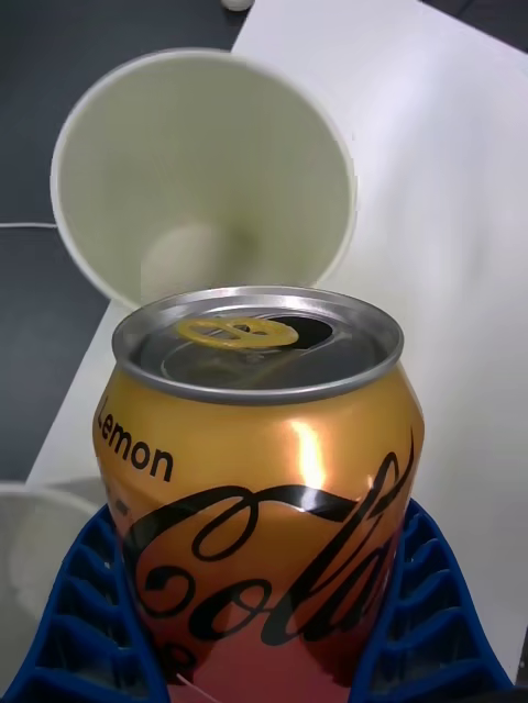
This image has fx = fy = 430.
Operator: What distance separates point [185, 283] from the camera? A rough figure will do. Write numbers in words.
Robot: Fifty-one centimetres
Operator: how far away is point [387, 249] from the camera in this shot
A rough figure will do. Write numbers in words.
Robot: Fifty-seven centimetres
Operator: quick check: point [176, 191] or point [394, 315] closer to cam?
Robot: Point [176, 191]
Operator: Is point [296, 227] or point [92, 389] the nearer one?
Robot: Point [296, 227]
Operator: Find the distance between point [325, 116] and the camera. A rough figure will do. Write numbers in words.
Robot: Thirty-three centimetres
Operator: Point [325, 116] from point [387, 249], distance? A rough figure will do. Write numbers in words.
Robot: Twenty-seven centimetres
